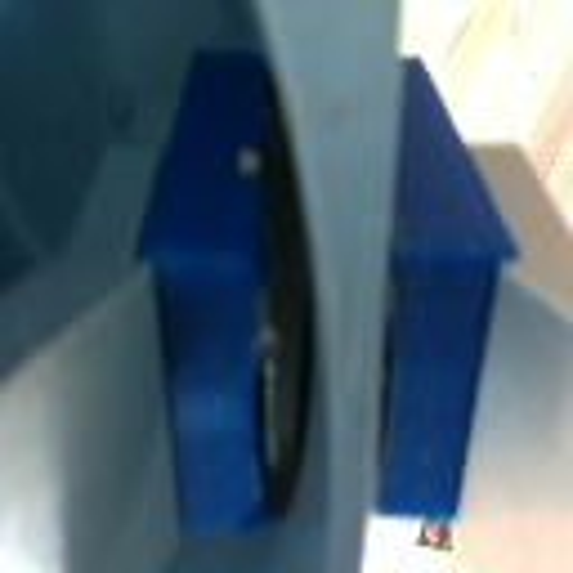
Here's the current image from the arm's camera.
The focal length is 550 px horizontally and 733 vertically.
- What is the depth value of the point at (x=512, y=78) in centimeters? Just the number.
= 47
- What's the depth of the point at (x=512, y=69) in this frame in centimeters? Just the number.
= 47
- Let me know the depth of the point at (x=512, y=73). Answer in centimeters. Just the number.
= 47
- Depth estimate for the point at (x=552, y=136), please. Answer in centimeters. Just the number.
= 48
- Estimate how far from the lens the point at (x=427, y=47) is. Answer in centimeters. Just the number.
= 45
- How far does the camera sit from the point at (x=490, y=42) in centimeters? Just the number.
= 46
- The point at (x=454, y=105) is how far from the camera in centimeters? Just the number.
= 47
